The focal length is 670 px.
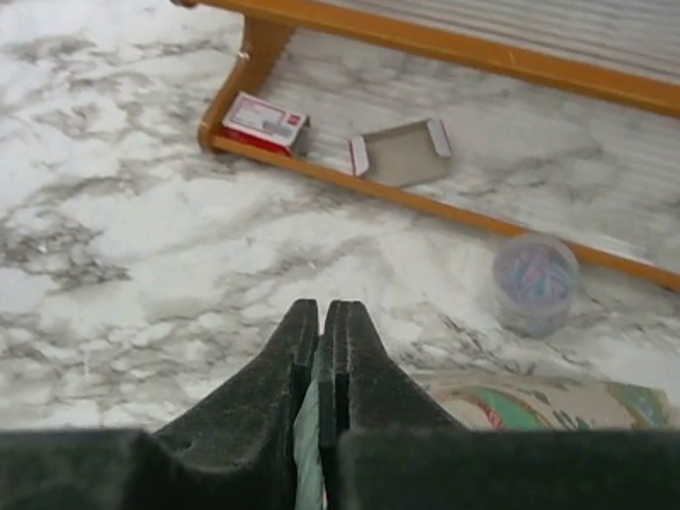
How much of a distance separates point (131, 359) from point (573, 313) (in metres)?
0.338

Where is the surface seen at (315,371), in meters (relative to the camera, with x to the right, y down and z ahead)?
(-0.004, 0.017, 0.100)

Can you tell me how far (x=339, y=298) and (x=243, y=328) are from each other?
7.7 centimetres

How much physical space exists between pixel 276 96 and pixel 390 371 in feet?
1.801

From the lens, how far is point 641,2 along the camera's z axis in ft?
1.373

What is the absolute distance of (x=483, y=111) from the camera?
22.83 inches

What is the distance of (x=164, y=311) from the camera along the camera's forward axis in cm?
54.1

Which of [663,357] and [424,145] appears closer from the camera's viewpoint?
[663,357]

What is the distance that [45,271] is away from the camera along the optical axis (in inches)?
22.54

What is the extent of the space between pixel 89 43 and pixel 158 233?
0.831 ft

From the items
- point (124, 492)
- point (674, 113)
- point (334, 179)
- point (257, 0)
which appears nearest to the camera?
point (124, 492)

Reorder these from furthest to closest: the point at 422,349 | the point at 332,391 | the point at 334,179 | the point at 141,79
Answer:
1. the point at 141,79
2. the point at 334,179
3. the point at 422,349
4. the point at 332,391

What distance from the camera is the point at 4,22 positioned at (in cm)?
71.9

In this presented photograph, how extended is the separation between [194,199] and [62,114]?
0.592 ft

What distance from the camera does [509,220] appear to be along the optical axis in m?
0.531

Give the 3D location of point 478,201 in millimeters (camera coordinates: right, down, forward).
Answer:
(113, -44, 543)

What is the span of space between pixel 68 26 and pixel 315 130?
31.4 cm

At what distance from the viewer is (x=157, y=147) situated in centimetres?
61.4

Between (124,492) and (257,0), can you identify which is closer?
(124,492)

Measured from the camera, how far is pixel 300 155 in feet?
1.917

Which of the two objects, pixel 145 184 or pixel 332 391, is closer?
pixel 332 391

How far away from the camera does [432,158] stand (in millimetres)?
557

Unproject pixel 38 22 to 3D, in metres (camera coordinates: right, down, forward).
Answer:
(-0.324, -0.249, 0.712)
